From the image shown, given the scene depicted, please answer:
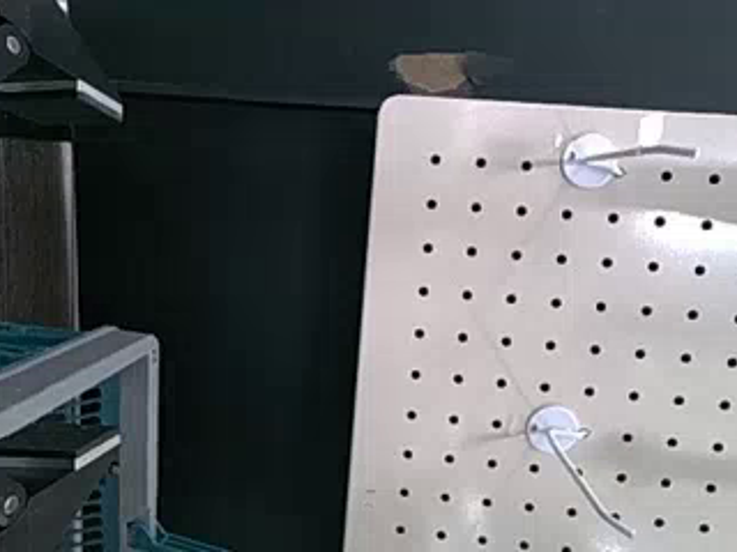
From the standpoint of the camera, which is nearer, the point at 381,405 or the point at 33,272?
the point at 381,405

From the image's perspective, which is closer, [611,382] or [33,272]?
[611,382]

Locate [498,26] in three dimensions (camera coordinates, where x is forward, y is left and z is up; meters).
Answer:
(0.383, -0.099, 0.192)

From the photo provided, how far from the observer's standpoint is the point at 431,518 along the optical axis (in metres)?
0.36

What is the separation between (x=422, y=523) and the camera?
0.36 meters

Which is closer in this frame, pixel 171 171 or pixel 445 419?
pixel 445 419

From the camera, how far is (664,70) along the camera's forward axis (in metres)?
0.38

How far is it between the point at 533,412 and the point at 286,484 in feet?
0.74

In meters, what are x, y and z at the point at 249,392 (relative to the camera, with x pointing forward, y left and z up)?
(0.426, 0.102, -0.100)

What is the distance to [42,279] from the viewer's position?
0.41 m

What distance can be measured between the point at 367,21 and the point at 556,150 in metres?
0.18

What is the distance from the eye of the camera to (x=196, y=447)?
43.9 cm

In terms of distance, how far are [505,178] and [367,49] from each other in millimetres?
158

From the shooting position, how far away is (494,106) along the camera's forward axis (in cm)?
32.3

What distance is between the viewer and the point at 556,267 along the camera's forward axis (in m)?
0.34

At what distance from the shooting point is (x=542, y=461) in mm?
351

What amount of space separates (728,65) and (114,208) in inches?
19.67

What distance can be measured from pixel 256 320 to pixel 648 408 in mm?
298

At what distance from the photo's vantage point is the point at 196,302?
1.385ft

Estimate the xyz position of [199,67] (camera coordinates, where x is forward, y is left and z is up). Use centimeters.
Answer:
(40.2, 13.9, 17.2)

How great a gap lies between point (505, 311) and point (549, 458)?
11.0 cm
